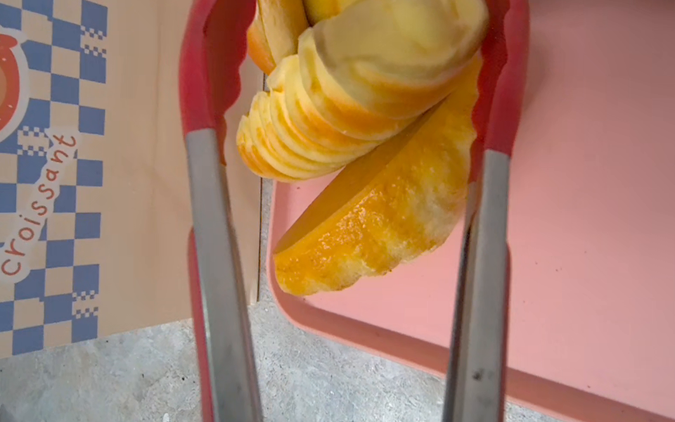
> From the camera, how far is the point at (x=627, y=169)?
Approx. 187 millimeters.
> Tell me the distance from the viewpoint to the point at (x=639, y=202).
Approx. 185 millimeters.
> What's the distance to the point at (x=377, y=328) from the camera position?
Approx. 257 millimeters.
> What's the camera depth reading for the point at (x=579, y=280)?
Approx. 198 millimeters.
